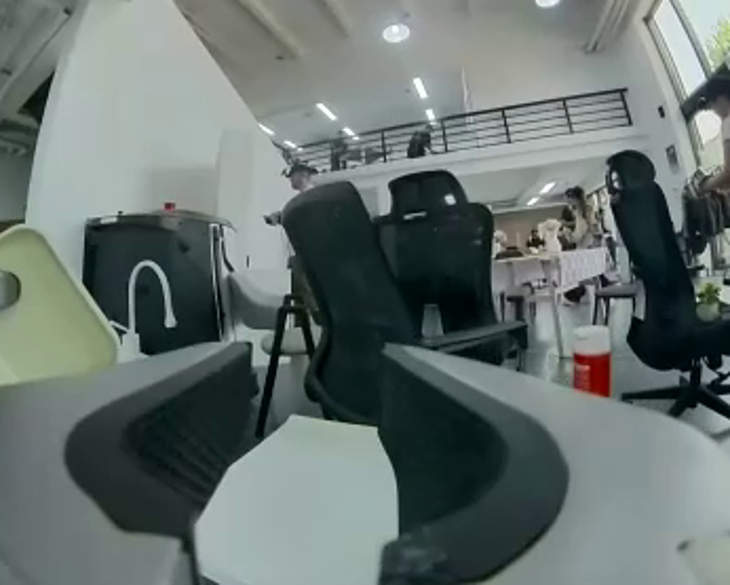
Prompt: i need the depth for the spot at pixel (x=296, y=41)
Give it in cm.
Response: From the viewpoint of this photo, the spot at pixel (x=296, y=41) is 531.4 cm away.

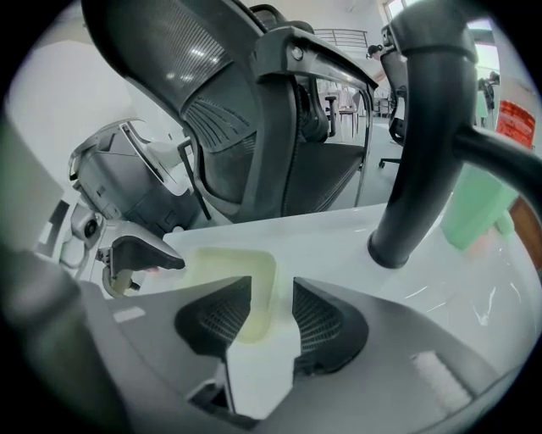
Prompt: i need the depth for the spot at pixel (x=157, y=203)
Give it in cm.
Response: From the viewpoint of this photo, the spot at pixel (x=157, y=203) is 73.7 cm away.

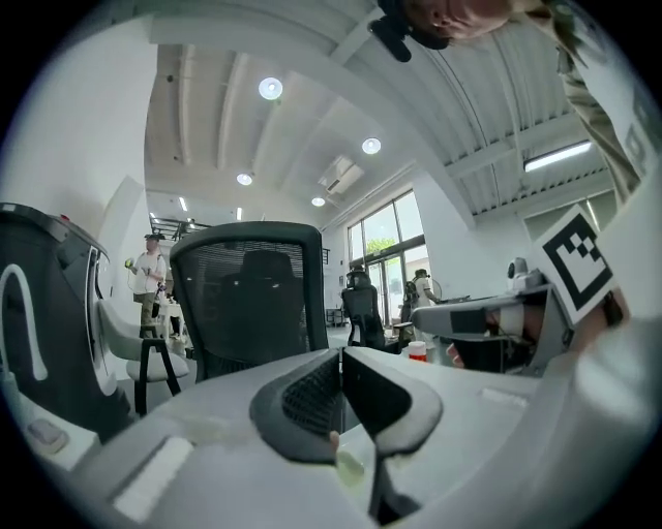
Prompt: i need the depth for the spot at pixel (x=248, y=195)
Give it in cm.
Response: From the viewpoint of this photo, the spot at pixel (x=248, y=195) is 517.2 cm away.

